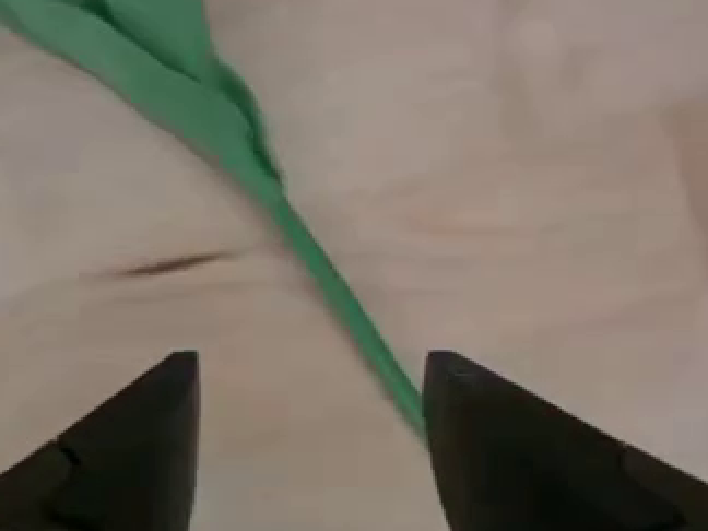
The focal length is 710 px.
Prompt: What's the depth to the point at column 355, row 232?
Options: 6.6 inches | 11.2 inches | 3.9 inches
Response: 6.6 inches

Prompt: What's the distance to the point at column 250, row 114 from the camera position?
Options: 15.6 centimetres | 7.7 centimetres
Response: 15.6 centimetres

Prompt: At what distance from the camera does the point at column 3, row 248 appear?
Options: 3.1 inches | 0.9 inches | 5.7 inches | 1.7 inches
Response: 5.7 inches

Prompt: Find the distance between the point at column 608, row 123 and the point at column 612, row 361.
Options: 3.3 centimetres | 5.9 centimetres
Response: 5.9 centimetres

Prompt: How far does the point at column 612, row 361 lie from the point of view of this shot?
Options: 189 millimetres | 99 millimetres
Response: 189 millimetres

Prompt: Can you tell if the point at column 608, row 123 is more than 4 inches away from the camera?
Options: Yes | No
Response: Yes

